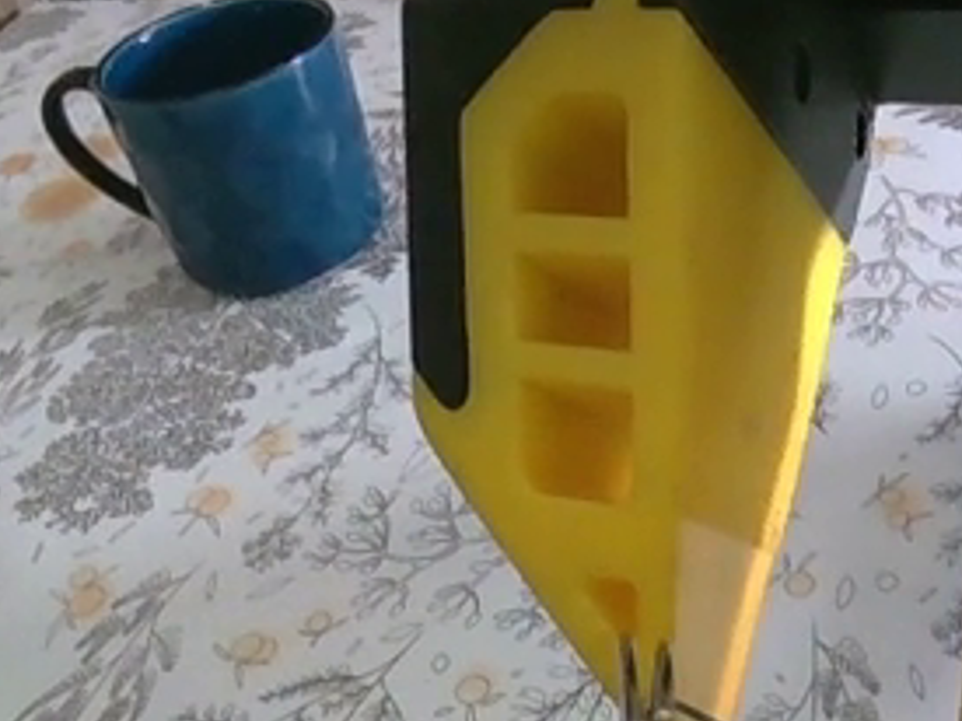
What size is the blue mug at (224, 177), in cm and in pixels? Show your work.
Physical span ≈ 11.3 cm
Edges: (171, 18), (263, 294)
Span in the image = sqrt((263 - 171)^2 + (294 - 18)^2) = 291 px
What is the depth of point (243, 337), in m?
0.496
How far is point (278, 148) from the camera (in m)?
0.477
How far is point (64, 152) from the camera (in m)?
0.523
